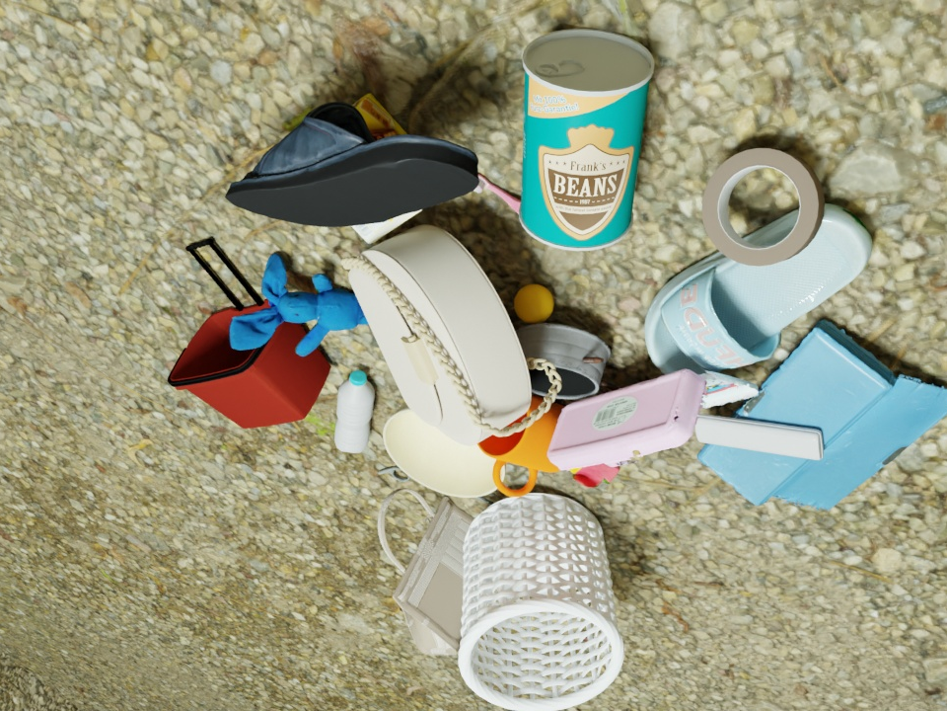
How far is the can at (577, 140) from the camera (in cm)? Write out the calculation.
Edges: (589, 29), (583, 250)
True span ≈ 17.9 cm
Span in the image = √((589 - 583)² + (250 - 29)²) = 221 px
Focal length ≈ 910 px
Distance from the camera = focal length · true span / span in the image = 910 · 17.9 / 221 = 73.7 cm
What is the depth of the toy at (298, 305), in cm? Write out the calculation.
Edges: (231, 322), (366, 323)
True span ≈ 14.8 cm
Span in the image = √((366 - 231)² + (323 - 322)²) = 135 px
Distance from the camera = focal length · true span / span in the image = 910 · 14.8 / 135 = 99.8 cm
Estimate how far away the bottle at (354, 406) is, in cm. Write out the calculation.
Edges: (358, 369), (352, 453)
True span ≈ 10.4 cm
Span in the image = √((358 - 352)² + (453 - 369)²) = 84 px
Distance from the camera = focal length · true span / span in the image = 910 · 10.4 / 84 = 112.7 cm
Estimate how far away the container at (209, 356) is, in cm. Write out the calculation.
Edges: (186, 248), (323, 386)
True span ≈ 22.3 cm
Span in the image = √((323 - 186)² + (386 - 248)²) = 194 px
Distance from the camera = focal length · true span / span in the image = 910 · 22.3 / 194 = 104.6 cm
